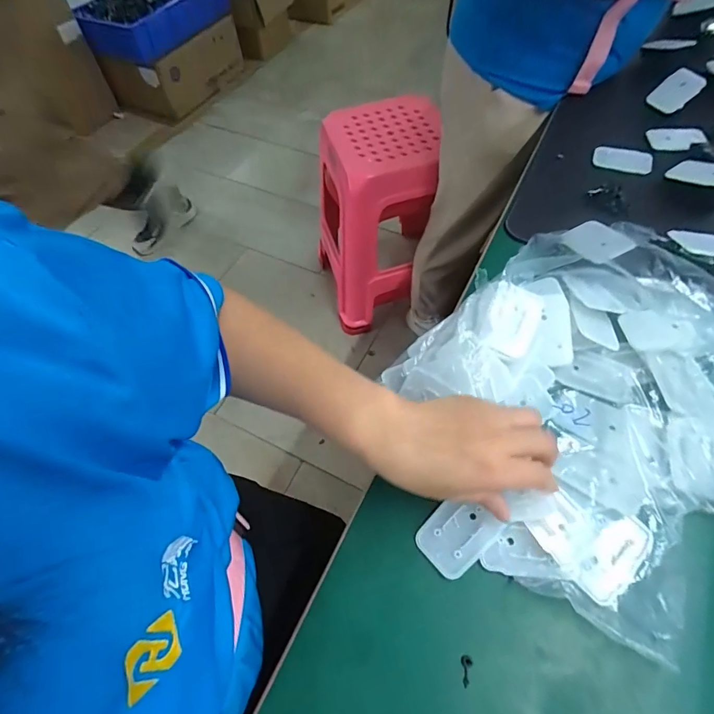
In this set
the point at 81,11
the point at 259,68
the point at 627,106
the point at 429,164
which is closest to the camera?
the point at 627,106

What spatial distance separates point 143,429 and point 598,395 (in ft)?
1.171

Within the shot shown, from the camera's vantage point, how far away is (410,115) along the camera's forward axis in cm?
99.0

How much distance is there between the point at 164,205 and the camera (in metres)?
1.479

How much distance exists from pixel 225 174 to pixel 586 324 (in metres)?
1.710

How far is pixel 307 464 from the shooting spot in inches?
43.44

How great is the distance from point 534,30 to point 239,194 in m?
1.368

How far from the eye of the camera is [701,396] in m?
0.356

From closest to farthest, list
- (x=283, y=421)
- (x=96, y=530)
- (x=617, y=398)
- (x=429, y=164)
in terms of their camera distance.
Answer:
(x=96, y=530) < (x=617, y=398) < (x=429, y=164) < (x=283, y=421)

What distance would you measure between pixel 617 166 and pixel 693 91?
16.9cm

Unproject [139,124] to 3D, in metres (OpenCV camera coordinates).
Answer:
(-1.065, -1.139, 2.028)

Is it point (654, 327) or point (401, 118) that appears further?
point (401, 118)

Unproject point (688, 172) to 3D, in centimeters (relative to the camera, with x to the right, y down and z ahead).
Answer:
(39.0, -21.7, 48.7)

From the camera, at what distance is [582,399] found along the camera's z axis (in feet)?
1.188

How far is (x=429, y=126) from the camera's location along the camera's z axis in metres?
0.986

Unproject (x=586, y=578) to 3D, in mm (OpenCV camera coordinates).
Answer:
(163, 158, 295)

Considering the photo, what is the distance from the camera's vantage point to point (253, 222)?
1713 millimetres

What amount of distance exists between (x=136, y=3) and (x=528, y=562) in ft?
7.959

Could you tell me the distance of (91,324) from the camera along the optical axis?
0.169 metres

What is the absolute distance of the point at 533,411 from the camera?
298 millimetres

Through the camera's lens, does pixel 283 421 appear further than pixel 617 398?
Yes

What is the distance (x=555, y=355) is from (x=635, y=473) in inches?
4.51

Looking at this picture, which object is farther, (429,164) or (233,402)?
(233,402)
